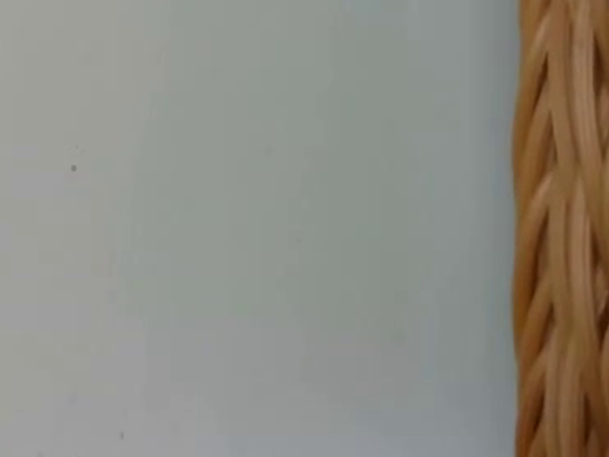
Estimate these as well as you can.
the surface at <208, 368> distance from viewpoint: 24.0 cm
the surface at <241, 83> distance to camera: 24.4 cm
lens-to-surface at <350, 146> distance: 25.9 cm
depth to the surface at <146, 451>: 23.3 cm
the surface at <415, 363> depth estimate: 26.8 cm
